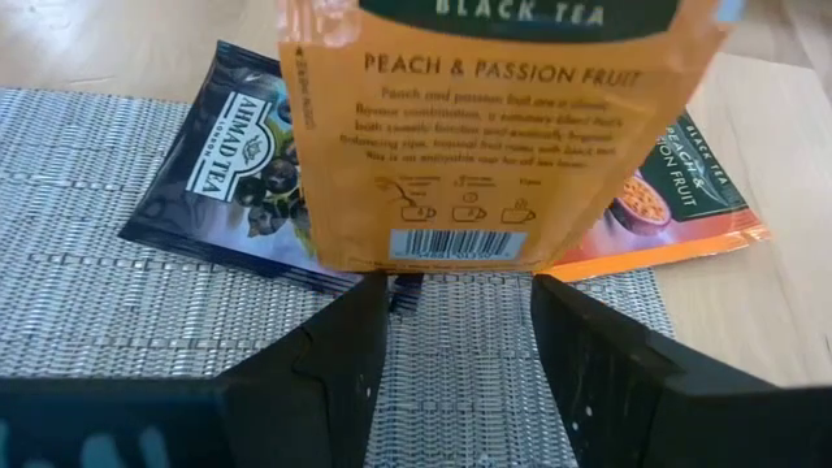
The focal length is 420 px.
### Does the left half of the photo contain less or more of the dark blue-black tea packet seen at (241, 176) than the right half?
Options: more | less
more

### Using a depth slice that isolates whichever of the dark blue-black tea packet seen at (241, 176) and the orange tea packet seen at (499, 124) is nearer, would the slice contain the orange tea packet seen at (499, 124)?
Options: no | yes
yes

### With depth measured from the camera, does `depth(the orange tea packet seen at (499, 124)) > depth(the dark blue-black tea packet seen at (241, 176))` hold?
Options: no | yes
no

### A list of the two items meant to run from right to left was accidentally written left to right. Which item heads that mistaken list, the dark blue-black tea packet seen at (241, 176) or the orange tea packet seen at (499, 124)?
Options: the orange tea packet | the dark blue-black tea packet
the dark blue-black tea packet

